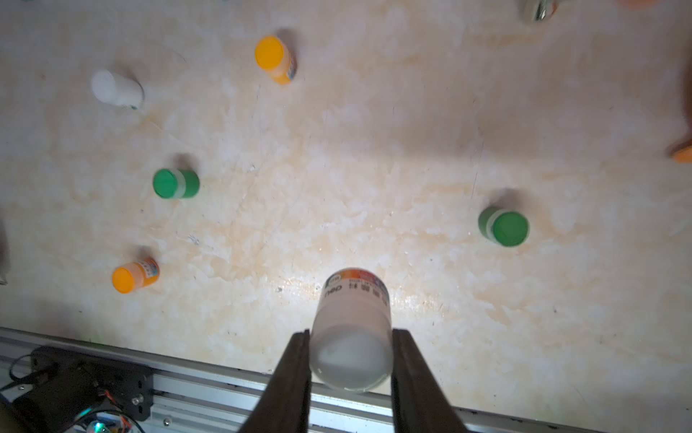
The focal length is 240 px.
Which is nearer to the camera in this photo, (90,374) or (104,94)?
(104,94)

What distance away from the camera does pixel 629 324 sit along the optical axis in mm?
244

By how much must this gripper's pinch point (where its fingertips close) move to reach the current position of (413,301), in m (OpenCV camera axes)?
(0.074, 0.044, 0.180)

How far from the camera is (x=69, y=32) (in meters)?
0.315

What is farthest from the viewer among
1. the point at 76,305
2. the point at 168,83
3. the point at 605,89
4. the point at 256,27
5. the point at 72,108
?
the point at 76,305

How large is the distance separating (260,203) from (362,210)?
0.410 feet

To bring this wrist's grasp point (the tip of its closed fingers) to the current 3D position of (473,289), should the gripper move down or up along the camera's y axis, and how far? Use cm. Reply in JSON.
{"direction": "down", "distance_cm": 2.7}

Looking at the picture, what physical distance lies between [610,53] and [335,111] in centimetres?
26.7

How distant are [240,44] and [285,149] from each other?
0.411ft

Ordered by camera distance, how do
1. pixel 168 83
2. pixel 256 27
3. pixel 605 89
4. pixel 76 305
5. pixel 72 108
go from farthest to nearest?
1. pixel 76 305
2. pixel 72 108
3. pixel 168 83
4. pixel 256 27
5. pixel 605 89

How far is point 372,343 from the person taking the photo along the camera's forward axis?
3.21 inches

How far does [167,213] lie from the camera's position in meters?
0.316

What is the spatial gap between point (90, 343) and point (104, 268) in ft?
0.370

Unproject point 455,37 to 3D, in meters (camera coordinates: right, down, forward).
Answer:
(0.109, -0.166, 0.247)

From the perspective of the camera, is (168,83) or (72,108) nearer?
(168,83)

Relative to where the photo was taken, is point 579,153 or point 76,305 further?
point 76,305

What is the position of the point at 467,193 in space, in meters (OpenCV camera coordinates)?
(0.126, -0.019, 0.257)

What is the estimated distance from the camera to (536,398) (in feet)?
0.865

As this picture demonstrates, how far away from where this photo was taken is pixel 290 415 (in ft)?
0.206

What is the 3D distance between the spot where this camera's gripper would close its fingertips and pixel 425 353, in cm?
22.6

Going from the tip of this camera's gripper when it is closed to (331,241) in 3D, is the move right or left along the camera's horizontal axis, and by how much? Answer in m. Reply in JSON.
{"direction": "left", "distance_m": 0.021}

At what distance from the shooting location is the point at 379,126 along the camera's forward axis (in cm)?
26.6

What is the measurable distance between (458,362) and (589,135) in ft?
0.839

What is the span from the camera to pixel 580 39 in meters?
0.230

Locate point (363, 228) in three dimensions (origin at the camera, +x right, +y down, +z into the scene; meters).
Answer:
(0.018, 0.016, 0.278)

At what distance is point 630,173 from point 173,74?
0.509m

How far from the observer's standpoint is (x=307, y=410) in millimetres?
85
